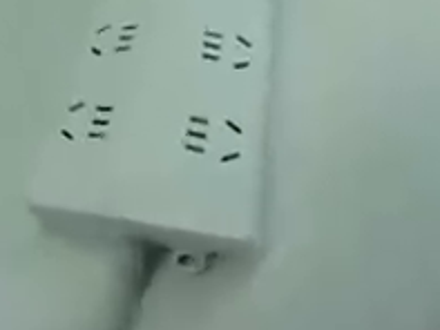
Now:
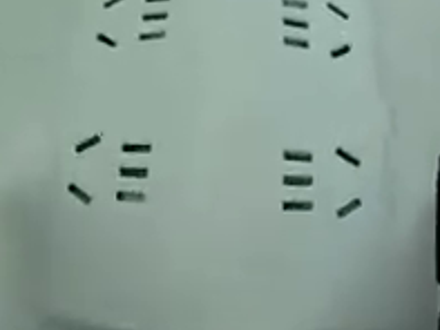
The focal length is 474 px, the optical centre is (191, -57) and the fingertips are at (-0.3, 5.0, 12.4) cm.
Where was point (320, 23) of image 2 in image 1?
[229, 47]
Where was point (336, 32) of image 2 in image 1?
[239, 53]
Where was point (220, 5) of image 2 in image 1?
[165, 39]
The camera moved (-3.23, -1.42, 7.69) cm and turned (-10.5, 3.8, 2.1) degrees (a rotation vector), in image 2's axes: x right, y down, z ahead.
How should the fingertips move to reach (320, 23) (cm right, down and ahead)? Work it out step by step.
Match in image 1: (229, 47)
Lens distortion: small
Corrected for the turn = (229, 47) rotated by (10.5, -3.8, -2.1) degrees = (199, -43)
Disparity in x = 199 − 320 = -121 px
Pixels from centre = 199 − 191 = 8 px
Depth = (focal length × move right − pixels from centre × move ahead) ÷ disparity = (474 × (-3.23) − 8 × 7.69) ÷ (-121) = (-1531.02 − 61.52) ÷ (-121) = -1592.54 ÷ (-121) = 13.2 cm
Right of the camera ≈ 3.7 cm
Down from the camera ≈ 2.3 cm
Offset = (right, down, depth) − fingertips = (3.7, 2.3, 13.2) − (-0.3, 5.0, 12.4) = (4.0, -2.7, 0.8) cm
If I closed now, would that point be between the fingertips? no
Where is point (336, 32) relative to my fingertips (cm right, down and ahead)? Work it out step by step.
Match in image 1: (239, 53)
Lens distortion: small
Corrected for the turn = (239, 53) rotated by (10.5, -3.8, -2.1) degrees = (209, -37)
Disparity in x = 209 − 336 = -127 px
Pixels from centre = 209 − 191 = 18 px
Depth = (focal length × move right − pixels from centre × move ahead) ÷ disparity = (474 × (-3.23) − 18 × 7.69) ÷ (-127) = (-1531.02 − 138.42) ÷ (-127) = -1669.44 ÷ (-127) = 13.1 cm
Right of the camera ≈ 4.2 cm
Down from the camera ≈ 2.6 cm
Offset = (right, down, depth) − fingertips = (4.2, 2.6, 13.1) − (-0.3, 5.0, 12.4) = (4.5, -2.4, 0.7) cm
If I closed now, would that point be between the fingertips? no
